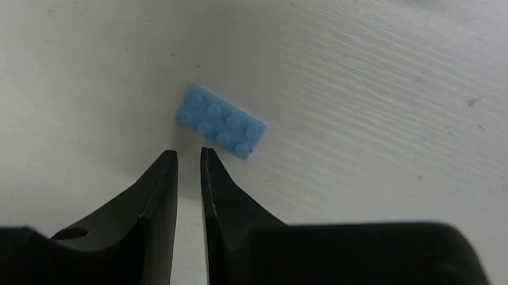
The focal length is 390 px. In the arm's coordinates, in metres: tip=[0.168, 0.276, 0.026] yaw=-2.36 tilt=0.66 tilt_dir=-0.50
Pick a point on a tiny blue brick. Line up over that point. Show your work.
Tiny blue brick: at (211, 116)
Where the gripper would land: (192, 153)
Error right in the image ≈ 0.008 m
Error up in the image ≈ 0.016 m
Image right, in the arm's axes = (cos(yaw), sin(yaw)) = (cos(-2.36), sin(-2.36)) = (-0.710, -0.704)
Image up, in the arm's axes = (-sin(yaw), cos(yaw)) = (0.704, -0.710)
Move = error right · image right + error up · image up = 0.008 · (-0.710, -0.704) + 0.016 · (0.704, -0.710) = (0.006, -0.017) m
New position = tip + move = (0.168, 0.276) + (0.006, -0.017) = (0.174, 0.259) m
Length of the move = √(0.006² + (-0.017)²) = 0.018 m
Lined up before moving (within 0.02 m)? 0.018 < 0.02, so yes
